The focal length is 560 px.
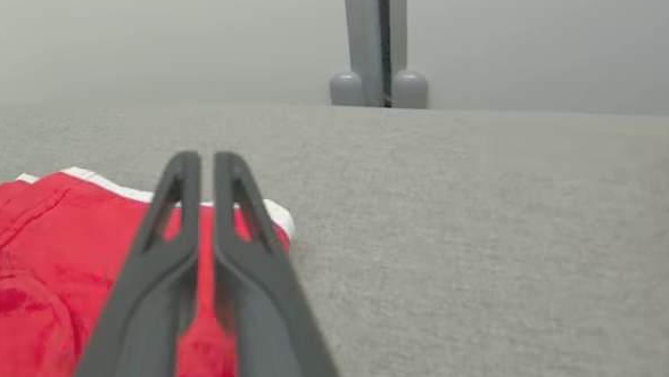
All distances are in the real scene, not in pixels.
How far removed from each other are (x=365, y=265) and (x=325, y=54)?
1.485 feet

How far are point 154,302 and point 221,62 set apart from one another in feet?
2.210

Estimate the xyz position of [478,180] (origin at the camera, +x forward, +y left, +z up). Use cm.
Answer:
(32.3, -7.5, 0.5)

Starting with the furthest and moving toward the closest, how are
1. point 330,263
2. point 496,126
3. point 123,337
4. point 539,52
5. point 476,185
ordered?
1. point 539,52
2. point 496,126
3. point 476,185
4. point 330,263
5. point 123,337

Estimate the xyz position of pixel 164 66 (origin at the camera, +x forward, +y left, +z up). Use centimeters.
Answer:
(73.0, 23.2, 16.9)

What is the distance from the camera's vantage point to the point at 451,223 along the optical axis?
0.956ft

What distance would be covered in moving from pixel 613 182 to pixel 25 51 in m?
0.785

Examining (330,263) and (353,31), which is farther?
(353,31)

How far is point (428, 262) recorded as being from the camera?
0.270 m

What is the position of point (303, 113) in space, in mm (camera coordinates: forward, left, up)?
(401, 23, 55)

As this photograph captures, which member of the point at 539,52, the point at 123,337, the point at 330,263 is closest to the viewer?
the point at 123,337

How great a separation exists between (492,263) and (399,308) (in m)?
0.050

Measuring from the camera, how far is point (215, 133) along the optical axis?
382 millimetres

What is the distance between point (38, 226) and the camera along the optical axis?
239 millimetres

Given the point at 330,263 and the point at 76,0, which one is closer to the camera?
the point at 330,263

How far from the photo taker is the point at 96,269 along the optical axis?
0.743ft

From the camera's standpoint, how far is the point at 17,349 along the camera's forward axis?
0.605 ft

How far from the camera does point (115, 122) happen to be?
40.7 centimetres

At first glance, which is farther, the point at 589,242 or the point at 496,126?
the point at 496,126

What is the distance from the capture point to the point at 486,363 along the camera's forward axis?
0.227m

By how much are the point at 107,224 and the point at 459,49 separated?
49.6 centimetres

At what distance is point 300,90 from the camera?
2.338 feet

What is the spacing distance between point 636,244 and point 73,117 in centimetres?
37.9
